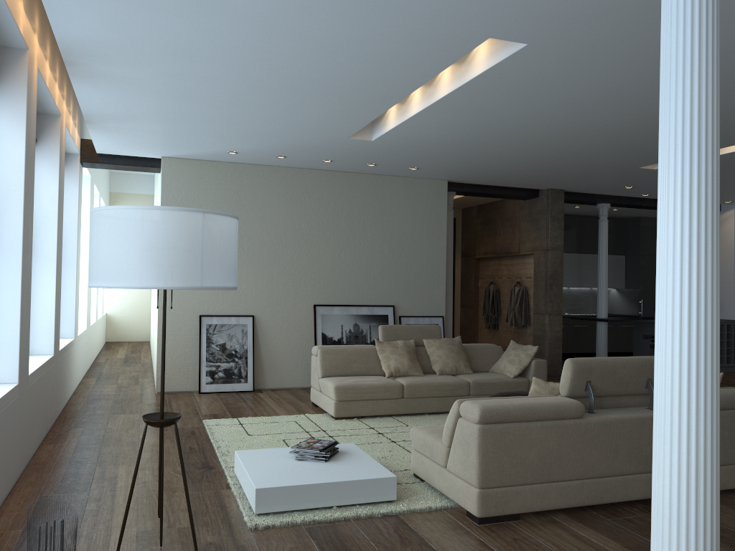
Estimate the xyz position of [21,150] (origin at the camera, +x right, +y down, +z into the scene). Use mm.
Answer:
(-2395, -868, 4411)

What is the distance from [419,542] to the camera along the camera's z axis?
346 cm

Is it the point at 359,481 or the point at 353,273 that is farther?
the point at 353,273

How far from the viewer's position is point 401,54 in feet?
14.4

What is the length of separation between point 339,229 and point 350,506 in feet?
17.5

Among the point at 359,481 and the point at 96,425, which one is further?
the point at 96,425

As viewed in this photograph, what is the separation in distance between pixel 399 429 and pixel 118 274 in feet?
12.9

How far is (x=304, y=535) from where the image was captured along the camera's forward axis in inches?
139

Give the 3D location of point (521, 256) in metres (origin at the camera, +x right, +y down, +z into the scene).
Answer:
(2.63, -0.33, 10.89)

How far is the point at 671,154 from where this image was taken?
73.1 inches

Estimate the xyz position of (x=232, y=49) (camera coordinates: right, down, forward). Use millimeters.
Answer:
(-926, -1550, 4356)

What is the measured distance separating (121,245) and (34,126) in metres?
2.57

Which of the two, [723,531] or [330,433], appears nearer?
[723,531]

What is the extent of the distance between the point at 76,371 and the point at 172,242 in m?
6.32

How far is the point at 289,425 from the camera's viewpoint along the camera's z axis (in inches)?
244

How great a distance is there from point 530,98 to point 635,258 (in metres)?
9.32

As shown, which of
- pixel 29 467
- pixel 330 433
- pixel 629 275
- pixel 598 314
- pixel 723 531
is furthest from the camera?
pixel 629 275

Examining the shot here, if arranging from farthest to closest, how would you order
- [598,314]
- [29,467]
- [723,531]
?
[598,314] > [29,467] > [723,531]

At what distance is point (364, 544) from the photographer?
11.3 feet

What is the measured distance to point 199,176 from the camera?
324 inches

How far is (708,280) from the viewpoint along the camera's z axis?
71.2 inches

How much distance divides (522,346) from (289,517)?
4.53m

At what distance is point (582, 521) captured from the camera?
12.6 ft
